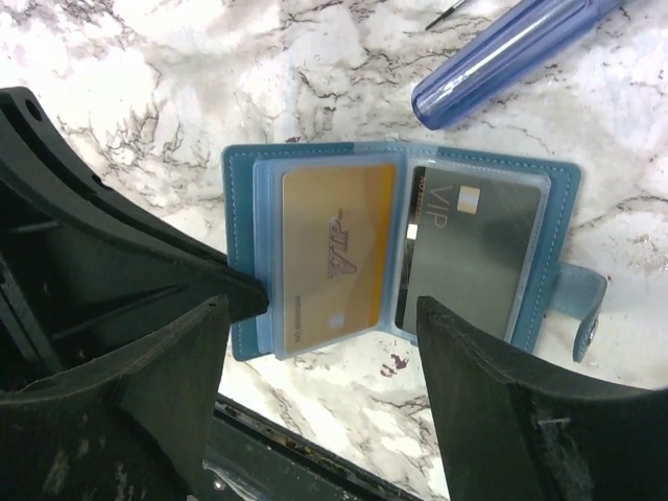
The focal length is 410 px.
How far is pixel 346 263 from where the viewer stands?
0.192 m

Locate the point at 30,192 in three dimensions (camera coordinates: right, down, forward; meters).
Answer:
(-0.092, -0.018, 0.121)

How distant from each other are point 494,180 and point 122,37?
0.889 feet

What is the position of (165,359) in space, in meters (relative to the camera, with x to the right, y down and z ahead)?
(-0.040, 0.025, 0.095)

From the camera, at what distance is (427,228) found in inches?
7.52

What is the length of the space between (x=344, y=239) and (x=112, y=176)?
254 mm

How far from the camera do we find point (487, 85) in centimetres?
15.0

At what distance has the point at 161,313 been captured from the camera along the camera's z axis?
6.43 inches

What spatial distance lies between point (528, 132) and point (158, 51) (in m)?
0.236

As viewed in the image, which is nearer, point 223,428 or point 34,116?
point 34,116

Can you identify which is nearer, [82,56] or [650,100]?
[650,100]

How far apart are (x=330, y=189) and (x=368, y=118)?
51mm

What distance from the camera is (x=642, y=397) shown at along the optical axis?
1.61 inches

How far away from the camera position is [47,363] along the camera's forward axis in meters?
0.142

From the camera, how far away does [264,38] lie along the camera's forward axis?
0.716 ft

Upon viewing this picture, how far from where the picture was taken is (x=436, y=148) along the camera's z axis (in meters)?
0.185

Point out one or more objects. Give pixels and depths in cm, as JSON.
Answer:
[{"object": "holder", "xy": [242, 210], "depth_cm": 16.4}, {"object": "dark card", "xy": [475, 256], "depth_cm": 18.2}, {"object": "blue pen", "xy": [511, 51], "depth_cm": 14.2}, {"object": "strap", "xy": [586, 303], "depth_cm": 16.7}, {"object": "gold card", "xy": [335, 256], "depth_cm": 18.7}]

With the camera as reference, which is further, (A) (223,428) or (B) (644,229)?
(A) (223,428)
